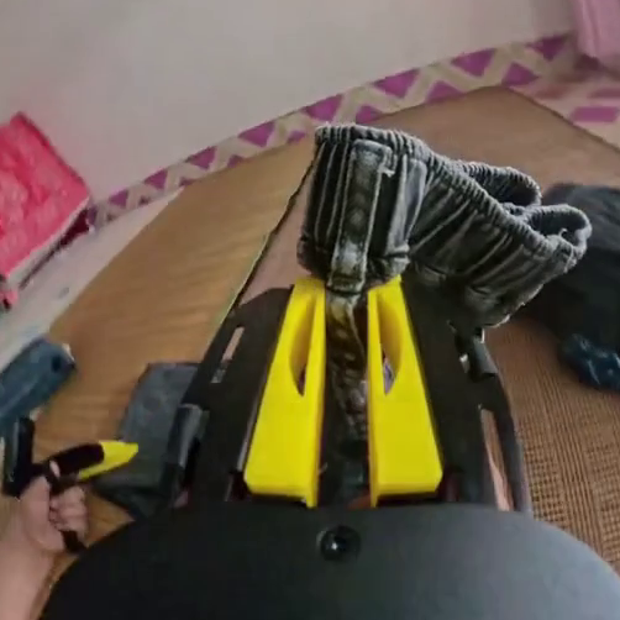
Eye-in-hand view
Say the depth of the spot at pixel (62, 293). ~167.7 centimetres.
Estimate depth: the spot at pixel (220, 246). ~111.5 centimetres.
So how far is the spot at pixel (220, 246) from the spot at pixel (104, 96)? ~203.0 centimetres.
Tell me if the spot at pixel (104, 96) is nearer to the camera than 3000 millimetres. Yes.
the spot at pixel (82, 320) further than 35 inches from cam Yes.
